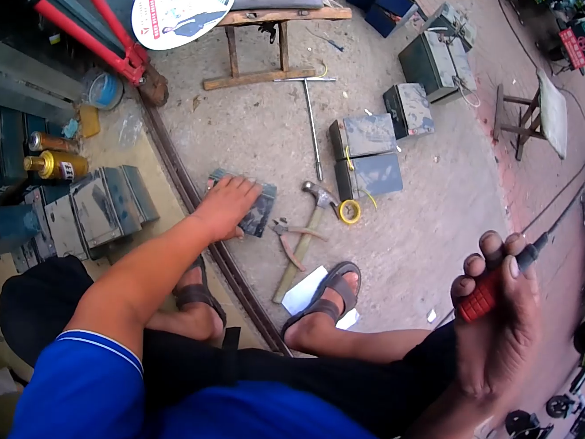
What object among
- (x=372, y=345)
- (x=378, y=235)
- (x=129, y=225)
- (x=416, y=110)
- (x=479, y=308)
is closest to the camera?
(x=479, y=308)

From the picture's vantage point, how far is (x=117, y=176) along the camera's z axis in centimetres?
51.0

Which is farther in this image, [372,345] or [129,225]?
[129,225]

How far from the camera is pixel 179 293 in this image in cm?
59.1

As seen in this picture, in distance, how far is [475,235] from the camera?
33.15 inches

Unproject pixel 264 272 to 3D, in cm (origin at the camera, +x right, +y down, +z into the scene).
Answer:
(-7.3, 14.0, 70.7)

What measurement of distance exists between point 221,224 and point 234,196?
2.52 inches

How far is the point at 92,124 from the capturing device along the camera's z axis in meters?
0.58

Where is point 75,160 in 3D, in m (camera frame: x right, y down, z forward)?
(-0.591, -0.151, 0.560)

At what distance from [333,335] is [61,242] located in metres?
0.63

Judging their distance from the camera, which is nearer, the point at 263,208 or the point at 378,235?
the point at 263,208

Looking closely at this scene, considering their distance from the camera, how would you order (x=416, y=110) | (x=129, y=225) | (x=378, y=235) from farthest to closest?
(x=378, y=235) > (x=416, y=110) > (x=129, y=225)

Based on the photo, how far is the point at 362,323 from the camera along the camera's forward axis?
0.77 meters

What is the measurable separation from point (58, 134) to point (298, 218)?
747 mm

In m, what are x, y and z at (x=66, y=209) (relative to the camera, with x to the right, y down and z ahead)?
(-0.485, -0.010, 0.440)

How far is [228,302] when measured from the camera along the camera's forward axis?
687 mm

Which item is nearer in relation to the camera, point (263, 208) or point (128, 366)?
point (128, 366)

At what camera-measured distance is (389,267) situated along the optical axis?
31.59 inches

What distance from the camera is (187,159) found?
25.27 inches

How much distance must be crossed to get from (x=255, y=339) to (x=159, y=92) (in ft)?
2.29

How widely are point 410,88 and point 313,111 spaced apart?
0.29 m

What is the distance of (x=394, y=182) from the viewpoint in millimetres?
664

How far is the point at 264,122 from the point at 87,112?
1.733ft
